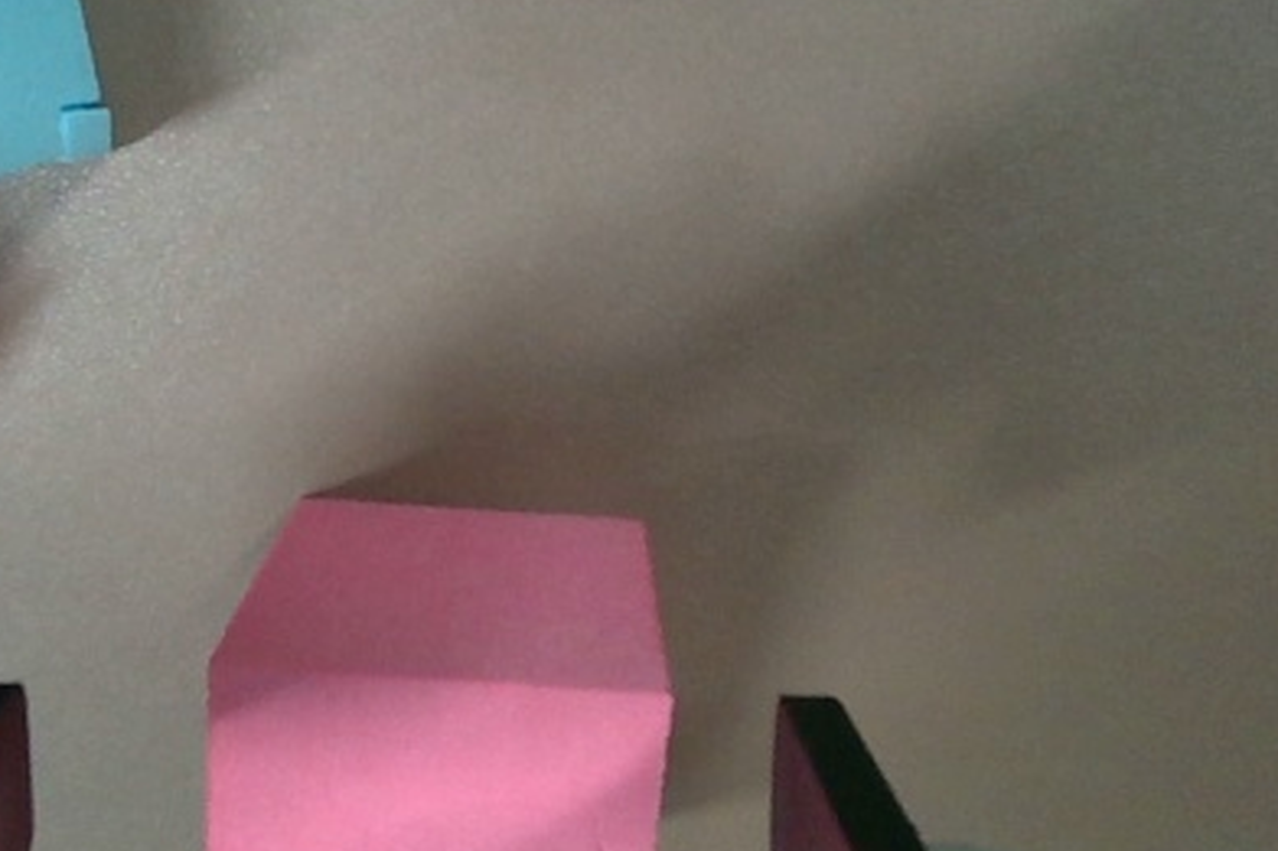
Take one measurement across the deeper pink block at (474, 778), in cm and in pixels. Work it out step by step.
Actual span ≈ 5.8 cm
Endpoints: (208, 774), (658, 781)
Span in pixels = √((658 - 208)² + (781 - 774)²) = 450 px
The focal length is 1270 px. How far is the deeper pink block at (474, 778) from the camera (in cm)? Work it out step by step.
Distance from the camera = focal length · actual span / span in pixels = 1270 · 5.8 / 450 = 16.4 cm
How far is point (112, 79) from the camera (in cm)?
20.6
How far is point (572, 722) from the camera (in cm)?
16.0
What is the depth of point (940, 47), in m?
0.20
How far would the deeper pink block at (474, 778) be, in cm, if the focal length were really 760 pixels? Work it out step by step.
Distance from the camera = focal length · actual span / span in pixels = 760 · 5.8 / 450 = 9.8 cm
